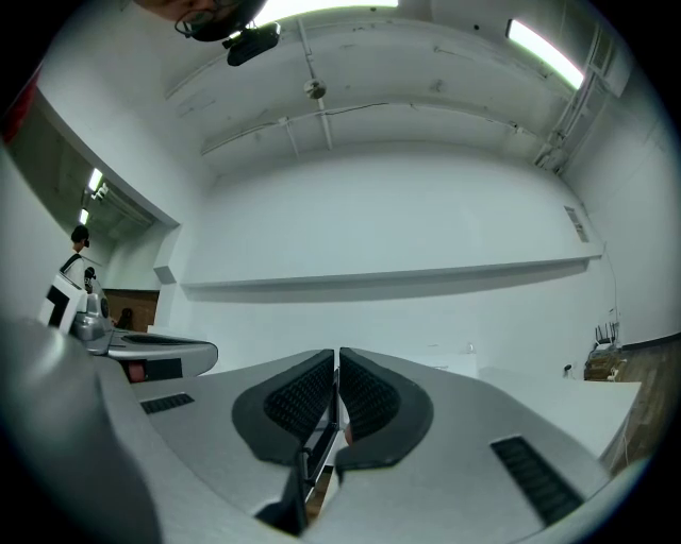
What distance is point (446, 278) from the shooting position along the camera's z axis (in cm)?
107.0

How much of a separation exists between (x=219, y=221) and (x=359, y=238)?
58.38 inches

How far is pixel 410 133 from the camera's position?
144.7 cm

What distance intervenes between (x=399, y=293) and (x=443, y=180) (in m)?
1.157

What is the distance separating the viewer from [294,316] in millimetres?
1140

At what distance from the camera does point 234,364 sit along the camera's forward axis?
1.056 m

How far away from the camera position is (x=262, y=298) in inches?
48.40

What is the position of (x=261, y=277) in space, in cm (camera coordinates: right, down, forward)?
(-57.7, 6.7, 111.6)

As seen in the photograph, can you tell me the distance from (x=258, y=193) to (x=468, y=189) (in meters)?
2.082

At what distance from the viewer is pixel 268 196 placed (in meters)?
1.449

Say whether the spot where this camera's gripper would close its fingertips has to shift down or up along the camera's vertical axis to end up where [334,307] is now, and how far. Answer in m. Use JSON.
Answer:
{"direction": "down", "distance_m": 0.223}

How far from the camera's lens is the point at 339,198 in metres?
1.294

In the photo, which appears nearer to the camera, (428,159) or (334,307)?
(334,307)

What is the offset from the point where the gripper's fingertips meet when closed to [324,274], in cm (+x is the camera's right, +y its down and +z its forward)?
(-9.6, -1.5, 94.8)

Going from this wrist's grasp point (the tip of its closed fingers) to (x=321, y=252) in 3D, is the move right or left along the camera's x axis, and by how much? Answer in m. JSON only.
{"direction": "left", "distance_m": 0.118}

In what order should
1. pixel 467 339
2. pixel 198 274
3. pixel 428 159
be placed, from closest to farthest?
pixel 467 339, pixel 198 274, pixel 428 159

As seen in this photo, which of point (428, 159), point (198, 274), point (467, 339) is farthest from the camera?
point (428, 159)

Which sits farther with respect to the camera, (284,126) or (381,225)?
(284,126)

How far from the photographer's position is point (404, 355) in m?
0.930

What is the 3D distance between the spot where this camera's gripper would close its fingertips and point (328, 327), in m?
1.036

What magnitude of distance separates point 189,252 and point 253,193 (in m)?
0.953

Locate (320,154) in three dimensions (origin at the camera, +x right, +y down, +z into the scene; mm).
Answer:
(-214, -1306, 1604)

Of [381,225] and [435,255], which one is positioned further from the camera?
[381,225]

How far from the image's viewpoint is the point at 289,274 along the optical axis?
1093 mm

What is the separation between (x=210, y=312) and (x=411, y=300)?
5.726 ft

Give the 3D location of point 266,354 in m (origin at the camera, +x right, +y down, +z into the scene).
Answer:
(-0.547, 0.642, 1.062)

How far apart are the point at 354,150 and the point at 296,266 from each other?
1459 millimetres
